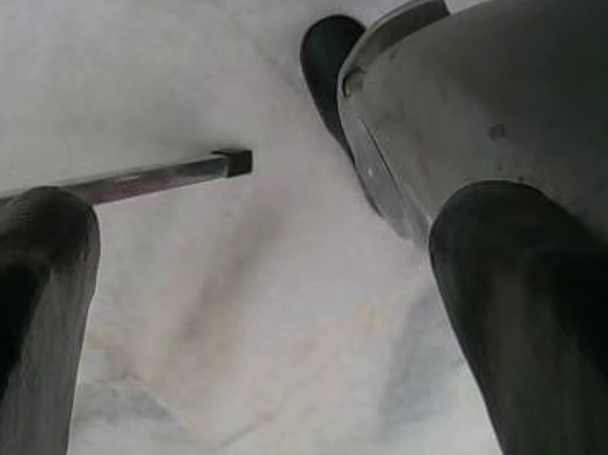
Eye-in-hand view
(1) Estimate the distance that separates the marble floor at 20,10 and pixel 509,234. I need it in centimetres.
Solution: around 59.3 centimetres
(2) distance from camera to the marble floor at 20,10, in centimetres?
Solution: around 56.6 centimetres
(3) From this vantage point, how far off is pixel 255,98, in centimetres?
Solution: around 59.8 centimetres
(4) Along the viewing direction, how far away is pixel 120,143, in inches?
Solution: around 23.8 inches
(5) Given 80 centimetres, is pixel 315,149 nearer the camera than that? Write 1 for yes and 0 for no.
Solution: 1
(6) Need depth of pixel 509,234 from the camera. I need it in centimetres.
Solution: around 8.7 centimetres
